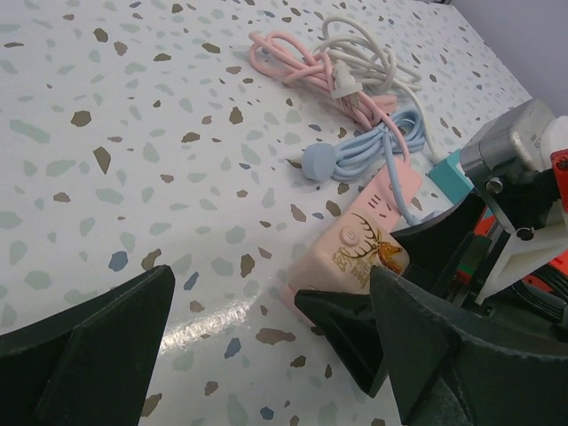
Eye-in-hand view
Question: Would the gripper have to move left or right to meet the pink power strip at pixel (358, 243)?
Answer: The pink power strip at pixel (358, 243)? right.

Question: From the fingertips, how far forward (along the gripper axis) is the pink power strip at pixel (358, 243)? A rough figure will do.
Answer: Close to 7 centimeters.

